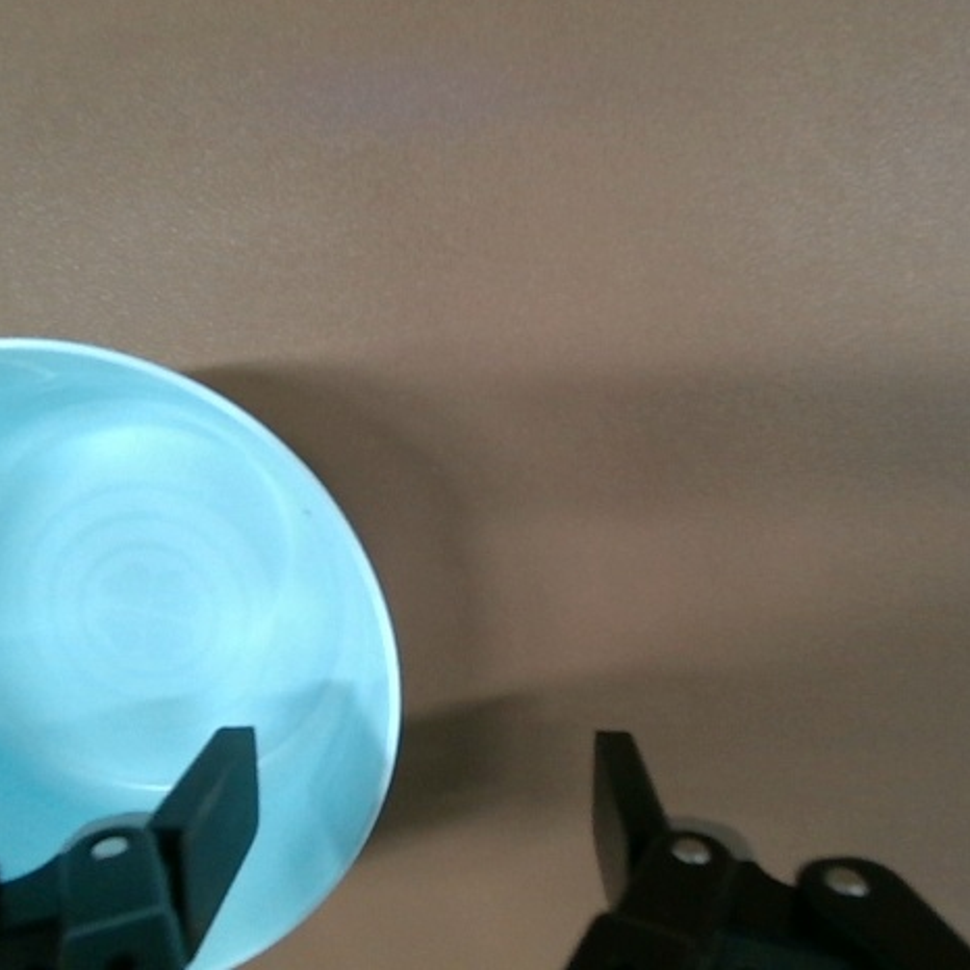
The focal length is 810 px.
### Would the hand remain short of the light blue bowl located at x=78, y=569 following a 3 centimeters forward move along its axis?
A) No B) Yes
A

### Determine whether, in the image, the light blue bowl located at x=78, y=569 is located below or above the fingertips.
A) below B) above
B

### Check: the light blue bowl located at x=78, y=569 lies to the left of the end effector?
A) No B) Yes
B

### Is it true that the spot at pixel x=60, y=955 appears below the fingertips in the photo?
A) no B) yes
B

